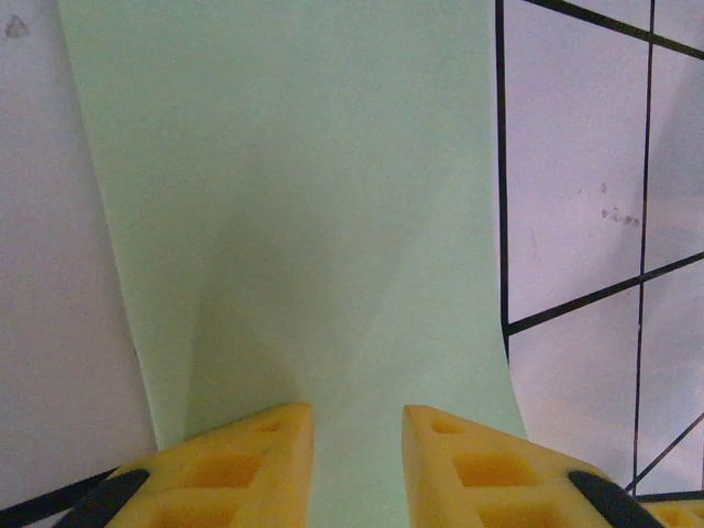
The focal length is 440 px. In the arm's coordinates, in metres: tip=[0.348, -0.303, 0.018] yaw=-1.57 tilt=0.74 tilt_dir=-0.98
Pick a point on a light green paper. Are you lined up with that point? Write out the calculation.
Light green paper: at (292, 151)
Going straight down, the gripper lands at: (334, 412)
Error right in the picture ≈ -0.012 m
Error up in the picture ≈ 0.058 m
Picture right, in the arm's axes = (cos(yaw), sin(yaw)) = (cos(-1.57), sin(-1.57)) = (0.001, -1.000)
Picture up, in the arm's axes = (-sin(yaw), cos(yaw)) = (1.000, 0.001)
Move = error right × picture right + error up × picture up = -0.012 × (0.001, -1.000) + 0.058 × (1.000, 0.001) = (0.058, 0.012) m
Goal = tip + move = (0.348, -0.303) + (0.058, 0.012) = (0.406, -0.291) m
Length of the move = √(0.058² + 0.012²) = 0.059 m
Lined up (within 0.02 m)? 0.059 ≥ 0.02, so no
